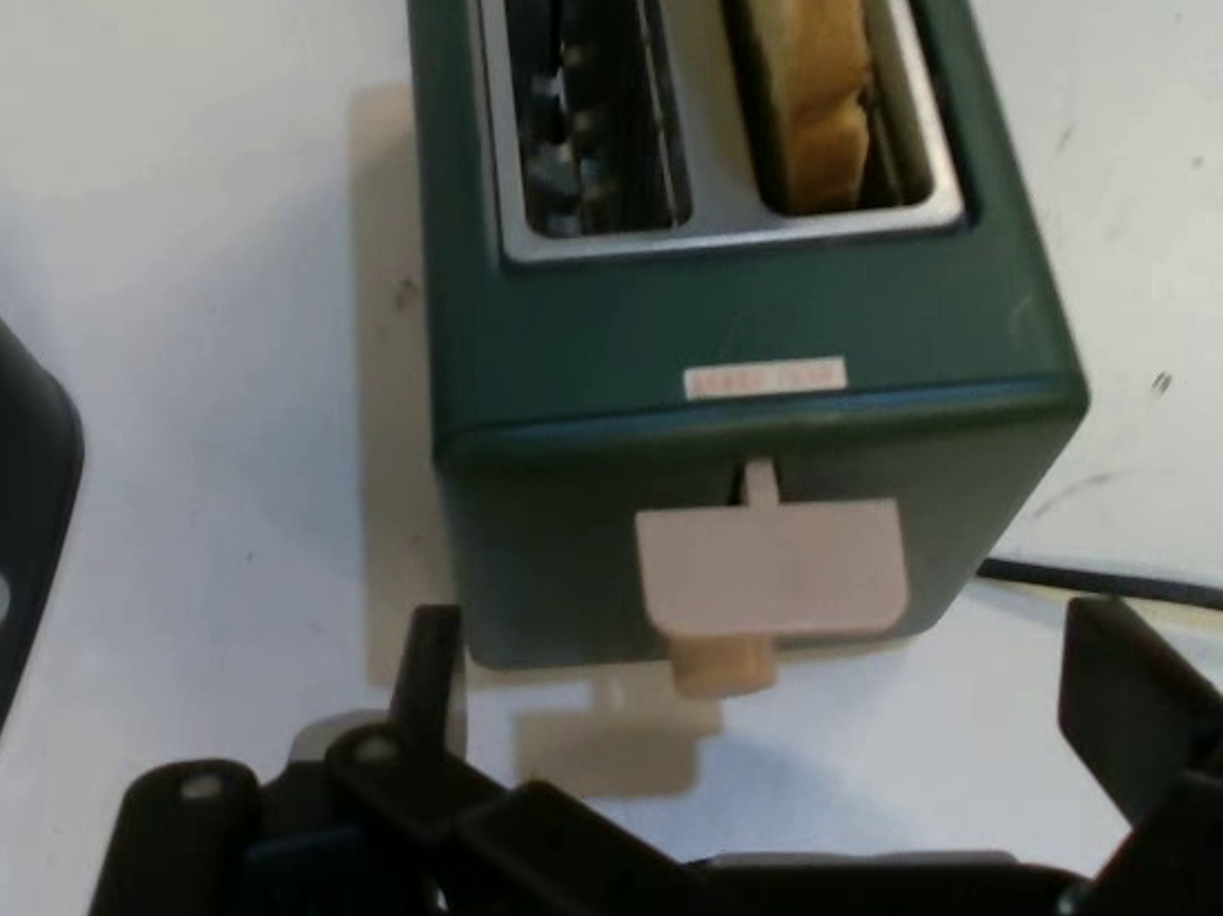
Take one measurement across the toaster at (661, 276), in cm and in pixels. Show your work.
True span ~ 12.6 cm
Endpoints: (426, 290), (1044, 255)
Span in pixels = sqrt((1044 - 426)**2 + (290 - 255)**2) = 619 px
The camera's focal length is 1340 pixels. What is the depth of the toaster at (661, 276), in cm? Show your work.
Depth = focal length * true span / span in pixels = 1340 * 12.6 / 619 = 27.3 cm
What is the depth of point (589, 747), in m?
0.40
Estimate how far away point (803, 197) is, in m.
0.28
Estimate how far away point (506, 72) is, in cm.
30.3
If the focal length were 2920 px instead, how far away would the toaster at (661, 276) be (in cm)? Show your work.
Depth = focal length * true span / span in pixels = 2920 * 12.6 / 619 = 59.4 cm
